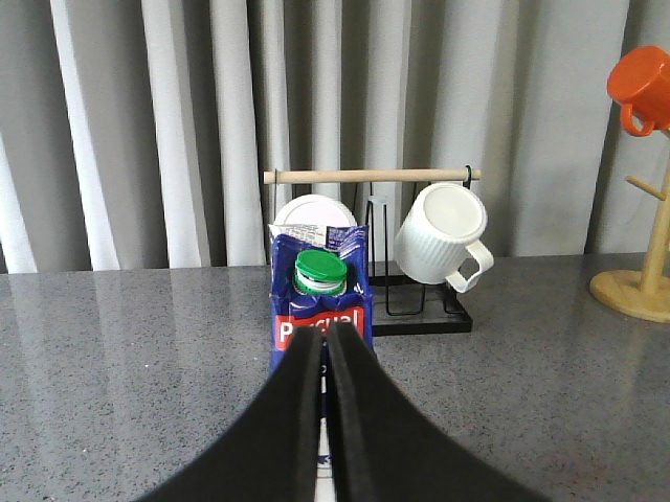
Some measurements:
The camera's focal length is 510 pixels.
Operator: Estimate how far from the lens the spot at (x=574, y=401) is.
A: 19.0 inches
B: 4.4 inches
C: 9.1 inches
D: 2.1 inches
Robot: A
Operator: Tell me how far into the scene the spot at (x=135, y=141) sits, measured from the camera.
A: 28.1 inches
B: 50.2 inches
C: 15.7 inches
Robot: A
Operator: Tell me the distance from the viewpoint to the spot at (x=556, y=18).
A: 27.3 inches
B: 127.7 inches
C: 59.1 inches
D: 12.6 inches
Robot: A
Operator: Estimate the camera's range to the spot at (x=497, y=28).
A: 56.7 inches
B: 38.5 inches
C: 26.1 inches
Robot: C
